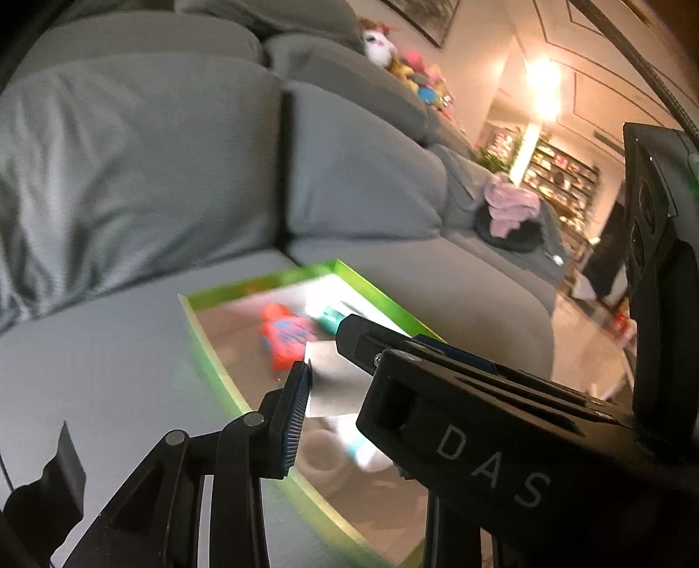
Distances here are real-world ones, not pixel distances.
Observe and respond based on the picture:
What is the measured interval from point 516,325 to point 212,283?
63.4cm

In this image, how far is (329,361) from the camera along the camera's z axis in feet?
0.406

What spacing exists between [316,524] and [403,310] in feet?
0.763

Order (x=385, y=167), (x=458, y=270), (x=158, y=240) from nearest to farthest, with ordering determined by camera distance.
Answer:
(x=158, y=240) → (x=385, y=167) → (x=458, y=270)

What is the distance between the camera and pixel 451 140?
105.6 cm

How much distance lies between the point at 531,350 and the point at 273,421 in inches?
23.47

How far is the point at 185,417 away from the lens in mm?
196

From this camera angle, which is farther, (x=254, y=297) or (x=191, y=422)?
(x=254, y=297)

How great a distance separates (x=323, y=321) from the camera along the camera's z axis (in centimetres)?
31.7

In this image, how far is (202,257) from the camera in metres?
0.367

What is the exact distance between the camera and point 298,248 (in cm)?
52.5

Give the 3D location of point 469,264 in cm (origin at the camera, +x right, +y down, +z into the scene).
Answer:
(38.2, -10.7, 76.7)

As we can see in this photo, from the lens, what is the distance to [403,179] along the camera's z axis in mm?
643

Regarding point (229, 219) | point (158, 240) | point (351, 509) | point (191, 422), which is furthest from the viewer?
point (229, 219)

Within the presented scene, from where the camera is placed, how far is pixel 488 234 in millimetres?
1163

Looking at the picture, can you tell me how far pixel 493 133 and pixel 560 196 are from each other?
141.8 cm

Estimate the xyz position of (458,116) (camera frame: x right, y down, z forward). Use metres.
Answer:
(0.663, -1.082, 1.220)

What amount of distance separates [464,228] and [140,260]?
4.099 feet

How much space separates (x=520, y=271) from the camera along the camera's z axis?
92.5 cm

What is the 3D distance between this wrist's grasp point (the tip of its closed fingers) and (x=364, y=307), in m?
0.208

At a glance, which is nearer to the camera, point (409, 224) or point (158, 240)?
point (158, 240)

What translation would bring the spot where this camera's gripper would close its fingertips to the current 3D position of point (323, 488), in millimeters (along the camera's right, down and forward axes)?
(-18, 116, 46)

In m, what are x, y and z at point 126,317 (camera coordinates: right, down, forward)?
(-0.280, 0.023, 0.259)

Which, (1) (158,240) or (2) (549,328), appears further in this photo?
(2) (549,328)

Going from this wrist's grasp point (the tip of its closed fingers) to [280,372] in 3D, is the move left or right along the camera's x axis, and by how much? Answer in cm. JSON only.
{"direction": "left", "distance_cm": 6.7}

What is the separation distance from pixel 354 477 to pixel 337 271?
0.248m

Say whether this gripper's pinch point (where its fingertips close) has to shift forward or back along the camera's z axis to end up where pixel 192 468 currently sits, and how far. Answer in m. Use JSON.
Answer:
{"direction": "back", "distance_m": 0.073}
